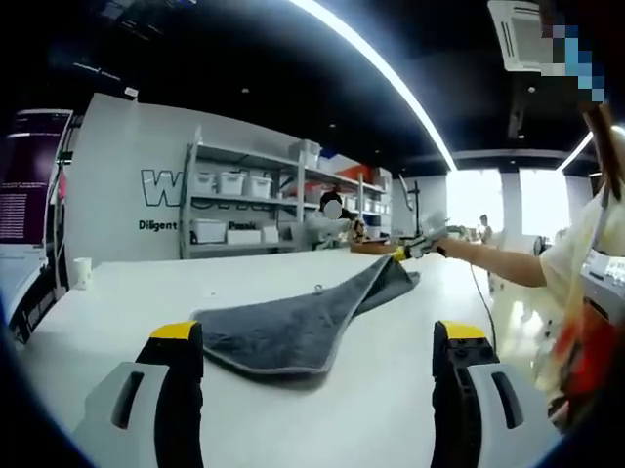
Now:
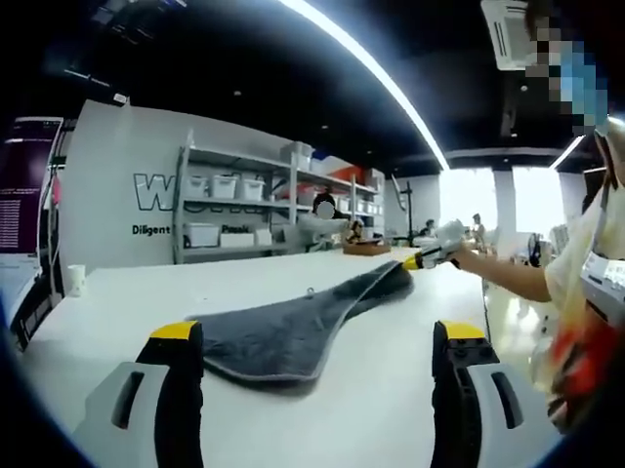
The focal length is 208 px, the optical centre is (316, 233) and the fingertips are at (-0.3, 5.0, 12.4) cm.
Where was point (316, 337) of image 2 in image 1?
[326, 333]
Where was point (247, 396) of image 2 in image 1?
[256, 390]
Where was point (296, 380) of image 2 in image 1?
[307, 373]
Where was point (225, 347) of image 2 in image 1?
[234, 341]
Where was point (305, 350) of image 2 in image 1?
[314, 345]
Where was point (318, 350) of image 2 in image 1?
[328, 345]
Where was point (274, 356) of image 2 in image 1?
[285, 350]
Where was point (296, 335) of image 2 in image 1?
[306, 331]
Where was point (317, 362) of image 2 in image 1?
[327, 356]
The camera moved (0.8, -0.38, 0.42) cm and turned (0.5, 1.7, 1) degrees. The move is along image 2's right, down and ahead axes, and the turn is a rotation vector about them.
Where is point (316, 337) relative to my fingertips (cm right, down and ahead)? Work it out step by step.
In image 1: (326, 333)
Lens distortion: small
With the camera's turn undone = (326, 333) rotated by (-0.5, -1.7, -1) degrees = (322, 335)
Shift in x = 322 - 316 = 6 px, too small to triangulate
Estimated depth ≈ 31.6 cm
Right of the camera ≈ 0.1 cm
Down from the camera ≈ 17.6 cm
From the fingertips = (right, down, depth) - fingertips = (0.1, 17.6, 31.6) - (-0.3, 5.0, 12.4) = (0.4, 12.6, 19.2) cm
If I closed now, would that point be between the fingertips? no
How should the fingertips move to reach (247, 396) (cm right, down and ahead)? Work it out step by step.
In image 1: (256, 390)
Lens distortion: too large to triangulate
Estimated depth ≈ 17.2 cm
Right of the camera ≈ -7.9 cm
Down from the camera ≈ 18.7 cm
From the fingertips = (right, down, depth) - fingertips = (-7.9, 18.7, 17.2) - (-0.3, 5.0, 12.4) = (-7.6, 13.7, 4.8) cm
If I closed now, would that point be between the fingertips? no
